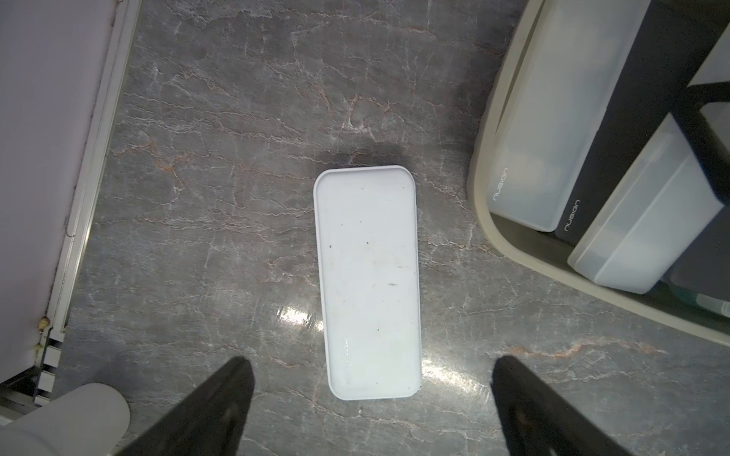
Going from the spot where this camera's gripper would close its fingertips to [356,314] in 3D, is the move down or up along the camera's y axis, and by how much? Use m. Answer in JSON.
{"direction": "down", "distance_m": 0.026}

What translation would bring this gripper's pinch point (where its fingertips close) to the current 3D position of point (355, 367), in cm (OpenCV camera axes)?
(-1.2, 7.4, 14.4)

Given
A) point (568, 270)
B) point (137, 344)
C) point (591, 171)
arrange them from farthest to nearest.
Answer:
point (137, 344) > point (591, 171) > point (568, 270)

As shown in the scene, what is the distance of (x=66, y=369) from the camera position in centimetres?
27.1

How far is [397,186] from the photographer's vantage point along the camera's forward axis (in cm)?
22.2

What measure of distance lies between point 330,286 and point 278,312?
7.7 cm

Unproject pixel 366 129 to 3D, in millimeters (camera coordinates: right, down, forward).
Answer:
(-1, -86, 247)

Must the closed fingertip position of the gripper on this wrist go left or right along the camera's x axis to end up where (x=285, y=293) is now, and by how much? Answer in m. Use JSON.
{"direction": "left", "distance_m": 0.084}

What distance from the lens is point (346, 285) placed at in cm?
23.1

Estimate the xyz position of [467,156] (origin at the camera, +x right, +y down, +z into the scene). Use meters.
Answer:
(0.098, -0.063, 0.250)

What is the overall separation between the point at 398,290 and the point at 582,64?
0.778ft

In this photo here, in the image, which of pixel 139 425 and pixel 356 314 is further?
pixel 139 425

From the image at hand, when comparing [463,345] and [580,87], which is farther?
[463,345]

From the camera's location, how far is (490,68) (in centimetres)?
24.2

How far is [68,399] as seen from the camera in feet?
0.806

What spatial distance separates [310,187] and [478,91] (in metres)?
0.183

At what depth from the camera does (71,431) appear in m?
0.224

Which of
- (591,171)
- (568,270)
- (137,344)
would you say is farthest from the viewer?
(137,344)

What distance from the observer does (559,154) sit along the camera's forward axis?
22.0cm

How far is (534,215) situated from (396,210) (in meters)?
0.120

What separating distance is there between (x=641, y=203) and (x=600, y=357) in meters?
0.167

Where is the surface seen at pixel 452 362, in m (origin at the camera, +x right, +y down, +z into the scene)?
(0.090, 0.136, 0.272)

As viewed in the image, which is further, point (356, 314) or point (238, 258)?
point (238, 258)

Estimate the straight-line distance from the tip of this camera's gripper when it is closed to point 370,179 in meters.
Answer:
0.153

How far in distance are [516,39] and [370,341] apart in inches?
9.92

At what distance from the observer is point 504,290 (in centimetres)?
26.4

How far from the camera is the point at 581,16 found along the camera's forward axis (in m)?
0.210
